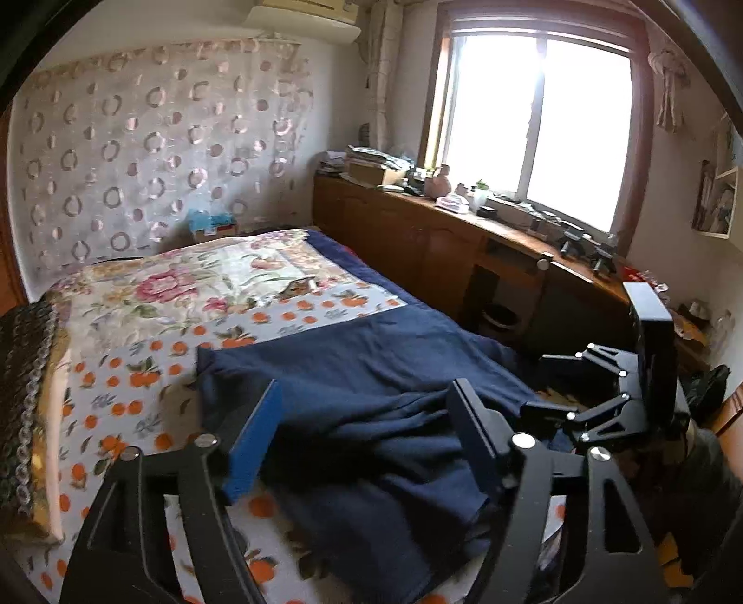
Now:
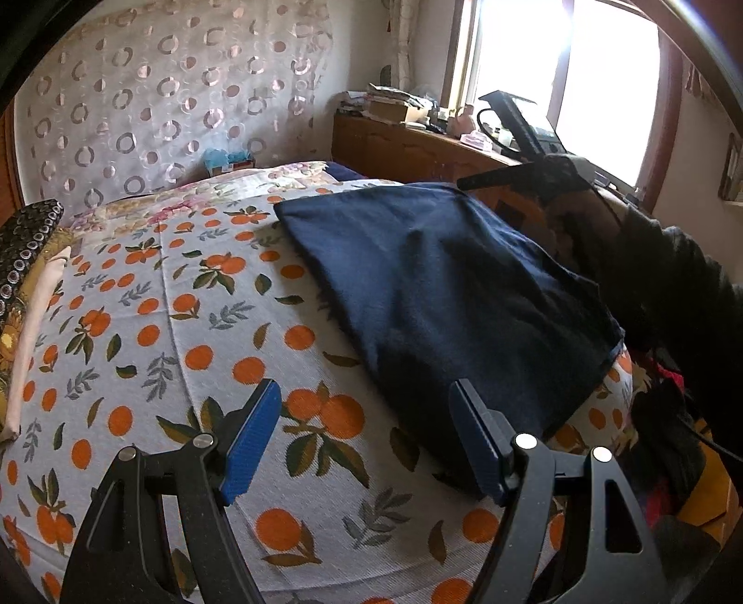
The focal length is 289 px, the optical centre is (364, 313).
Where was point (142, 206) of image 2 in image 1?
[129, 270]
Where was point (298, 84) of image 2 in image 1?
[279, 145]
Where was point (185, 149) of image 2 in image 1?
[169, 208]
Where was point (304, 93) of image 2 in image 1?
[285, 154]
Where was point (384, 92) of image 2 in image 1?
[362, 154]
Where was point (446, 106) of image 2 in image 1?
[423, 165]
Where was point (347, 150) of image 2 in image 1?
[326, 212]
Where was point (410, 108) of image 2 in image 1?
[387, 170]
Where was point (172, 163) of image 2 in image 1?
[157, 222]
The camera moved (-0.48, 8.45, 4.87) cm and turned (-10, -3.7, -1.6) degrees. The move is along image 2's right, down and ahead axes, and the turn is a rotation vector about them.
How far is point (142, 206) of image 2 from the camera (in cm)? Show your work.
In image 1: (129, 270)
Lens distortion: too large to triangulate
Depth ~ 89.6 cm
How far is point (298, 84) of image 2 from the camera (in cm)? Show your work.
In image 1: (279, 145)
Lens distortion: too large to triangulate
Depth ~ 151.5 cm
